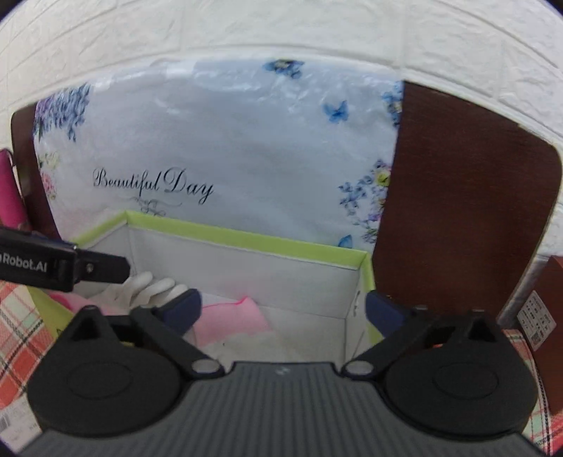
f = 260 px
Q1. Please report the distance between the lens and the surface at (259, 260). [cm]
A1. 25.7 cm

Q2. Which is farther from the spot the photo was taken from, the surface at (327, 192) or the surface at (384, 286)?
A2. the surface at (384, 286)

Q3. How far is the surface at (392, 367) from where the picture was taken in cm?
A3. 5.4 cm

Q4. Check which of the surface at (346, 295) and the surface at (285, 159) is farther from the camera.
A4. the surface at (346, 295)

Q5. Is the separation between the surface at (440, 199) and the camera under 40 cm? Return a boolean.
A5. true

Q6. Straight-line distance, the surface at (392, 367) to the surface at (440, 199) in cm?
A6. 19.1 cm

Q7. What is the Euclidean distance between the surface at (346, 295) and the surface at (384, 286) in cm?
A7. 4.2 cm

